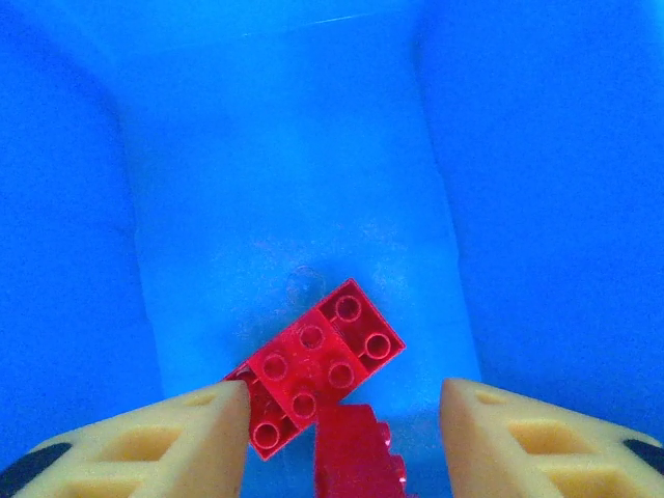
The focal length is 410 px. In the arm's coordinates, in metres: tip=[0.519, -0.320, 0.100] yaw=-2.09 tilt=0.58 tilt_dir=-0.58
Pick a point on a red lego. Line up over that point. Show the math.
Red lego: pixel (309, 367)
Spot straight below the gripper: (338, 373)
Gap right in the image ≈ -0.010 m
Gap up in the image ≈ 0.001 m
Image right, in the arm's axes = (cos(yaw), sin(yaw)) = (cos(-2.09), sin(-2.09)) = (-0.496, -0.868)
Image up, in the arm's axes = (-sin(yaw), cos(yaw)) = (0.868, -0.496)
Move = gap right · image right + gap up · image up = -0.010 · (-0.496, -0.868) + 0.001 · (0.868, -0.496) = (0.006, 0.008) m
Target = tip + move = (0.519, -0.320) + (0.006, 0.008) = (0.525, -0.312) m
Length of the move = √(0.006² + 0.008²) = 0.010 m
Lined up to begin with (within 0.02 m)? 0.010 < 0.02, so yes
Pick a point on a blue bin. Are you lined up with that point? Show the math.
Blue bin: pixel (213, 161)
Spot straight below the gripper: (338, 373)
Gap right in the image ≈ -0.051 m
Gap up in the image ≈ 0.081 m
Image right, in the arm's axes = (cos(yaw), sin(yaw)) = (cos(-2.09), sin(-2.09)) = (-0.496, -0.868)
Image up, in the arm's axes = (-sin(yaw), cos(yaw)) = (0.868, -0.496)
Move = gap right · image right + gap up · image up = -0.051 · (-0.496, -0.868) + 0.081 · (0.868, -0.496) = (0.096, 0.004) m
Target = tip + move = (0.519, -0.320) + (0.096, 0.004) = (0.615, -0.316) m
Length of the move = √(0.096² + 0.004²) = 0.096 m
Lined up (within 0.02 m)? 0.096 ≥ 0.02, so no
